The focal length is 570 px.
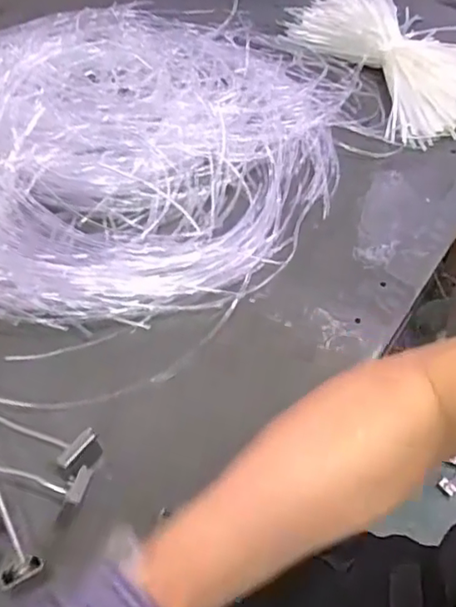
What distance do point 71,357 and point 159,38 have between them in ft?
1.744

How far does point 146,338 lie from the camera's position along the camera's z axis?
57.4 centimetres

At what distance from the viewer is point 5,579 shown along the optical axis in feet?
1.372

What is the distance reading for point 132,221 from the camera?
0.662 meters

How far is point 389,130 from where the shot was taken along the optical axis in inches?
30.70

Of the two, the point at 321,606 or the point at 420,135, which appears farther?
the point at 420,135

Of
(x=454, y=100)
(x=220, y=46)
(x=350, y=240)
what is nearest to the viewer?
(x=350, y=240)

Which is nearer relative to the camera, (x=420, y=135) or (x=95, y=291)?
(x=95, y=291)

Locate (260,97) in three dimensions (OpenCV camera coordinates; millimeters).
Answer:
(44, -282, 753)

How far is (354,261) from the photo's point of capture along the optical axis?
0.649 meters

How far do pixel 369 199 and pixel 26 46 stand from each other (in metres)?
0.517

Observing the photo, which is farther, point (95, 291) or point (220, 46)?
point (220, 46)

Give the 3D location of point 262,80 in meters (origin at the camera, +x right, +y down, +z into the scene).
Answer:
(0.050, -0.323, 0.792)

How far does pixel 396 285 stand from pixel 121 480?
1.160ft

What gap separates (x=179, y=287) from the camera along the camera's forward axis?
1.866 ft

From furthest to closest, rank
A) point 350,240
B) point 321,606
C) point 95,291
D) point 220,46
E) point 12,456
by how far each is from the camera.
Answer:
point 220,46 > point 350,240 > point 95,291 > point 12,456 > point 321,606

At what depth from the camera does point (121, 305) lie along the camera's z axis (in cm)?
56.6

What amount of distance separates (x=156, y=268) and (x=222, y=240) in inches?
3.24

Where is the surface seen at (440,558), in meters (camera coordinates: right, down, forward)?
(0.167, 0.198, 0.462)

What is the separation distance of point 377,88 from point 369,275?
37.9 cm

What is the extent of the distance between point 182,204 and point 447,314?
684 mm

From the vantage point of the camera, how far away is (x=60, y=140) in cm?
67.2

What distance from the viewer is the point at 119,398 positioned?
1.737 feet
